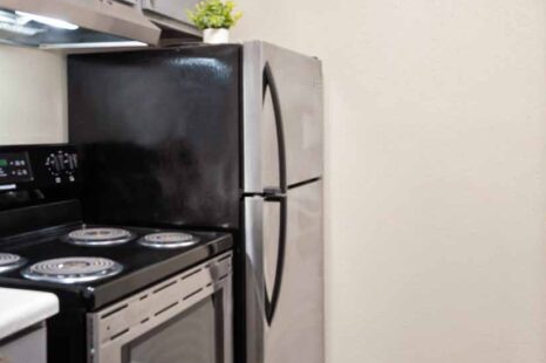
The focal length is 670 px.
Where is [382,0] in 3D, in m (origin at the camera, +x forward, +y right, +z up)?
(2.87, 0.46, 0.77)

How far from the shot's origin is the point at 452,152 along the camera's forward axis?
9.23 feet

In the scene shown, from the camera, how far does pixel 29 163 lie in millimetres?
2089

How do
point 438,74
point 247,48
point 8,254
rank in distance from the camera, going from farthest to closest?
1. point 438,74
2. point 247,48
3. point 8,254

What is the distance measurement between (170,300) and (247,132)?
0.68 m

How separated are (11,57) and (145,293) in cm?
109

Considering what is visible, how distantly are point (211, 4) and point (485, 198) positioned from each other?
1.35 m

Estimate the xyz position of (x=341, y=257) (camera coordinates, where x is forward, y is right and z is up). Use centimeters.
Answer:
(297, 30, -33)

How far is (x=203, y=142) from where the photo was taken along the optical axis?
7.30 feet

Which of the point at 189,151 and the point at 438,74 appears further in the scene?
the point at 438,74

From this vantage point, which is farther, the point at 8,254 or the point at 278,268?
the point at 278,268

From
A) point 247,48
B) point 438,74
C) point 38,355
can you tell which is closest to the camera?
point 38,355

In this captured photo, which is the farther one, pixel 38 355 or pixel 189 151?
pixel 189 151

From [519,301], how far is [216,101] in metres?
1.50

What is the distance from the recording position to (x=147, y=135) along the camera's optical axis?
230cm

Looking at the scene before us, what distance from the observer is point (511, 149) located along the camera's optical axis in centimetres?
275

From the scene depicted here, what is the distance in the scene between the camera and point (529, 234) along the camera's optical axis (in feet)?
9.00

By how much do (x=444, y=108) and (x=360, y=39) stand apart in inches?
18.2

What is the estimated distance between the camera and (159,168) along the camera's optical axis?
2282 mm

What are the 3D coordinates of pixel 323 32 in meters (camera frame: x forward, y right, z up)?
(2.95, 0.22, 0.66)

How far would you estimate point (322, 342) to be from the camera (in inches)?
117

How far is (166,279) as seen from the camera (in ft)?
5.66

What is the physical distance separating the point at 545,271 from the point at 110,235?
173cm
